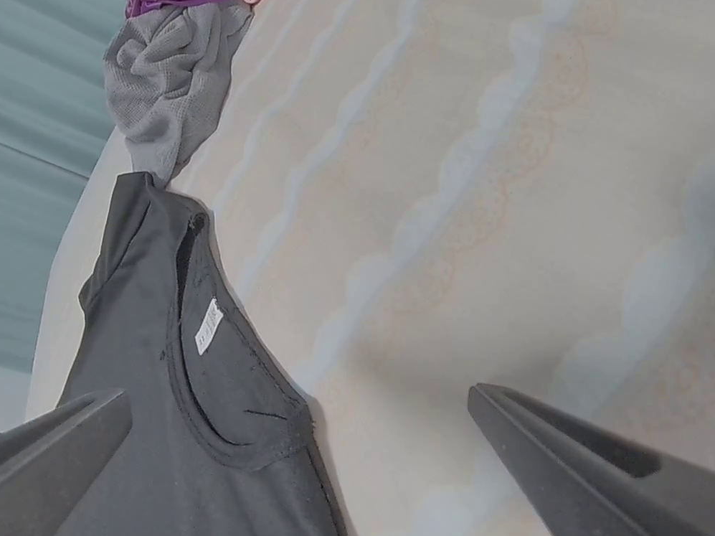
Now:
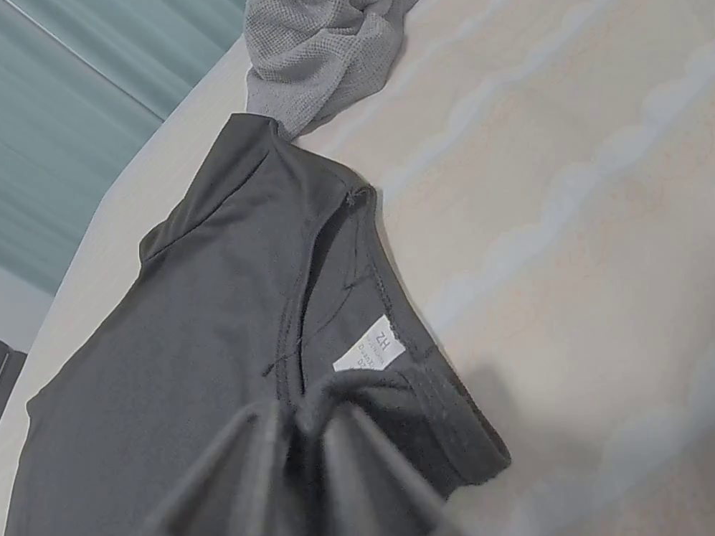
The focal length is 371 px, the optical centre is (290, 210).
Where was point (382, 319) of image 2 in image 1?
[212, 299]
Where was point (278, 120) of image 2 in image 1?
[151, 172]
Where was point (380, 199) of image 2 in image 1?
[212, 218]
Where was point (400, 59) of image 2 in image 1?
[225, 101]
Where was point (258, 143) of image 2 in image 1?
[141, 194]
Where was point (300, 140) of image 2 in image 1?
[171, 183]
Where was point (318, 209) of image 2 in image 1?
[176, 237]
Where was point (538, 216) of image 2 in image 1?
[281, 208]
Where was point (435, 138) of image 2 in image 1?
[238, 165]
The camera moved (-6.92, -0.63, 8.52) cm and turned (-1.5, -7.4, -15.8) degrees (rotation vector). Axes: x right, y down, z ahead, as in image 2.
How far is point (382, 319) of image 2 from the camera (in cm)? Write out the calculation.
In image 1: (212, 299)
Lens distortion: small
Corrected for the turn = (212, 299) rotated by (1.5, 7.4, 15.8) degrees = (241, 270)
Shift in x = 241 - 382 = -141 px
Pixels from centre = 241 - 290 = -49 px
Depth = (focal length * move right - pixels from centre * move ahead) / shift = (371 * (-6.92) - (-49) * 8.52) / (-141) = (-2567.32 - (-417.48)) / (-141) = -2149.84 / (-141) = 15.2 cm
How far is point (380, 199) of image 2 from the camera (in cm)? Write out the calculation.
In image 1: (212, 218)
Lens distortion: small
Corrected for the turn = (212, 218) rotated by (1.5, 7.4, 15.8) degrees = (262, 194)
Shift in x = 262 - 380 = -118 px
Pixels from centre = 262 - 290 = -28 px
Depth = (focal length * move right - pixels from centre * move ahead) / shift = (371 * (-6.92) - (-28) * 8.52) / (-118) = (-2567.32 - (-238.56)) / (-118) = -2328.76 / (-118) = 19.7 cm
